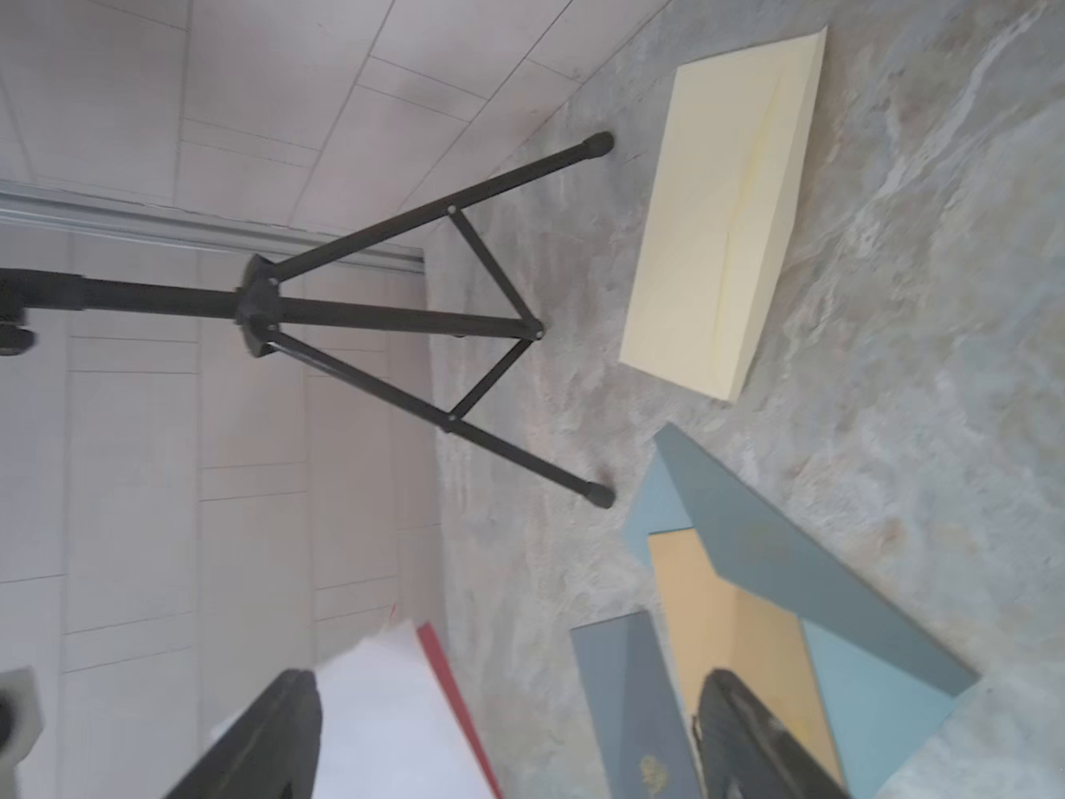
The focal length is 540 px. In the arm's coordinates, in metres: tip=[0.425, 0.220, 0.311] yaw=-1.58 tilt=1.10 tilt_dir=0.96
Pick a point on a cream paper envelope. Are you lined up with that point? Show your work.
Cream paper envelope: pixel (743, 100)
Spot straight below the gripper: (1053, 528)
Gap right in the image ≈ -0.142 m
Gap up in the image ≈ 0.254 m
Image right, in the arm's axes = (cos(yaw), sin(yaw)) = (cos(-1.58), sin(-1.58)) = (-0.009, -1.000)
Image up, in the arm's axes = (-sin(yaw), cos(yaw)) = (1.000, -0.009)
Move = gap right · image right + gap up · image up = -0.142 · (-0.009, -1.000) + 0.254 · (1.000, -0.009) = (0.255, 0.140) m
New position = tip + move = (0.425, 0.220) + (0.255, 0.140) = (0.680, 0.360) m
Length of the move = √(0.255² + 0.140²) = 0.291 m
Lined up (within 0.02 m)? 0.291 ≥ 0.02, so no
